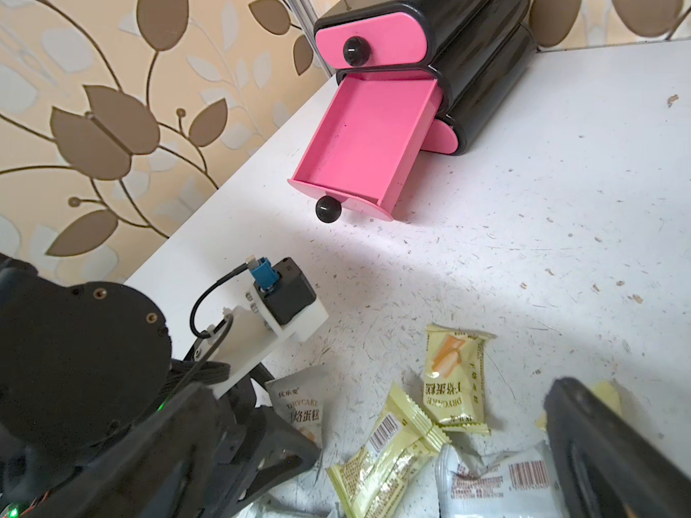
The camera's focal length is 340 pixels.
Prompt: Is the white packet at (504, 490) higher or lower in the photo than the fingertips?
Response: Lower

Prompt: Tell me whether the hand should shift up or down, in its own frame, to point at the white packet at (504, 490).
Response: down

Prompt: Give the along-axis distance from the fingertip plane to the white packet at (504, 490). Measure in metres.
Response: 0.049

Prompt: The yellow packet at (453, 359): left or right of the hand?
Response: right

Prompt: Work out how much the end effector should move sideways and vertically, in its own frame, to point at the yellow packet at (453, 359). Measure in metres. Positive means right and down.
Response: 0.059, 0.119

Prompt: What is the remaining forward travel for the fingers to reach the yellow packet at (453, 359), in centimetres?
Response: 12.1

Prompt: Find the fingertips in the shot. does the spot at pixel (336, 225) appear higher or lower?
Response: Higher

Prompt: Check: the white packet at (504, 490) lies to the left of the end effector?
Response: No

